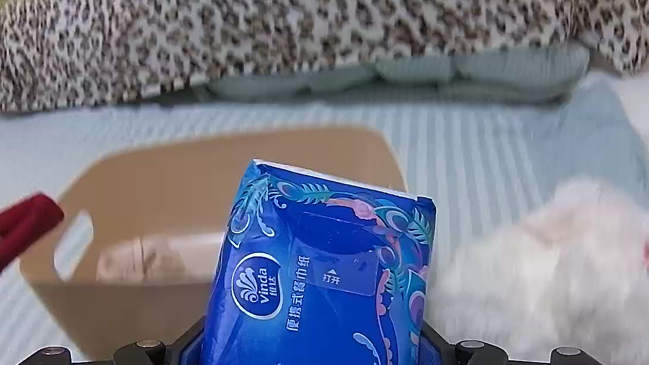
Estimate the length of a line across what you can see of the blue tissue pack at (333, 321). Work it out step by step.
Physical size: about 5.7 cm
Edge pixels: (211, 294), (418, 341)
Size in the image = sqrt((418 - 211)^2 + (341 - 294)^2) = 212 px
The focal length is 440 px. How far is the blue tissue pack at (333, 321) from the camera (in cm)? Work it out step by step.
Depth = focal length * physical size / size in the image = 440 * 5.7 / 212 = 11.8 cm
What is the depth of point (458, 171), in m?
0.52
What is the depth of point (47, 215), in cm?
20.9
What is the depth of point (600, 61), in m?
0.61
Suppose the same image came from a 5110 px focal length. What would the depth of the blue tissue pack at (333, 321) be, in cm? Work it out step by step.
Depth = focal length * physical size / size in the image = 5110 * 5.7 / 212 = 137.4 cm
